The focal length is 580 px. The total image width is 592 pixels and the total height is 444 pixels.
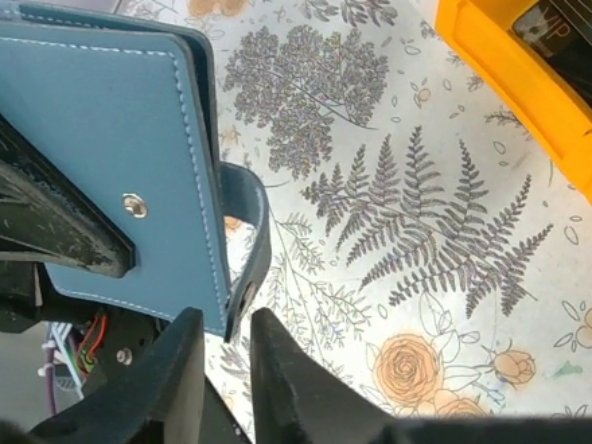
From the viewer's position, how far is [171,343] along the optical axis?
0.364ft

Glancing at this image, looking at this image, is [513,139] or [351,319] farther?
[351,319]

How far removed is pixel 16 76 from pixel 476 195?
0.806 ft

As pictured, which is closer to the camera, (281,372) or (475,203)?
(281,372)

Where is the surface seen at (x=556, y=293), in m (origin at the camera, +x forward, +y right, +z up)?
(0.289, 0.122, -0.035)

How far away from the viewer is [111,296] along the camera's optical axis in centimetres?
19.4

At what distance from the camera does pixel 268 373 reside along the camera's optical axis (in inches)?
3.93

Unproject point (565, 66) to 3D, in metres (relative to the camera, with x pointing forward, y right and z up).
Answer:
(0.300, 0.129, 0.075)

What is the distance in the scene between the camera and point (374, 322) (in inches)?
13.54

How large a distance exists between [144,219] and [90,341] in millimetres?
376

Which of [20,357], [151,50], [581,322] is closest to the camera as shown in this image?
[151,50]

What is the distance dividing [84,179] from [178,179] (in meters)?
0.033

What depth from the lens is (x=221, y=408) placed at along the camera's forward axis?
0.402m

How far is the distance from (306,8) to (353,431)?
1.315ft

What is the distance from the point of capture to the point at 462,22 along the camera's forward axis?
0.990ft

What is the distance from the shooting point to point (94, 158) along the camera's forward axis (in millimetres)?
156

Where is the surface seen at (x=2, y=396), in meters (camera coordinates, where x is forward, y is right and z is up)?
(0.599, -0.323, -0.192)

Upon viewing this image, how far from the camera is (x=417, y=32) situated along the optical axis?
1.206 ft

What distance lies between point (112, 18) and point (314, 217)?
0.844 feet

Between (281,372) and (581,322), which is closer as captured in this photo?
(281,372)

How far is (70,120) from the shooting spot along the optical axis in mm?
150

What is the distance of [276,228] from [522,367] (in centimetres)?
18.2

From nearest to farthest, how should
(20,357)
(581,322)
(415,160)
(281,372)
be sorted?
(281,372)
(581,322)
(415,160)
(20,357)
